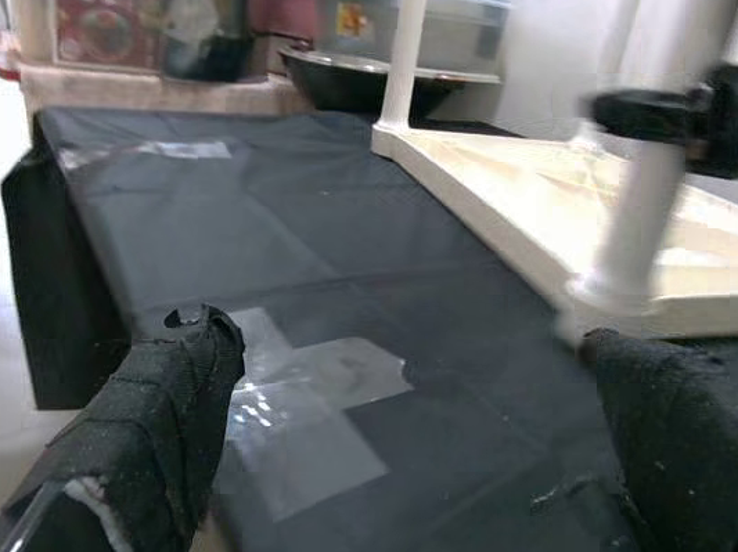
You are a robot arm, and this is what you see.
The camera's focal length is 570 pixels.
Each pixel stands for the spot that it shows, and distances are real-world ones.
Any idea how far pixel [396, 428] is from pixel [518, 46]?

76.2cm

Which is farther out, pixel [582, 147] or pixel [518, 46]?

pixel [518, 46]

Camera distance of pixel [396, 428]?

23.7cm

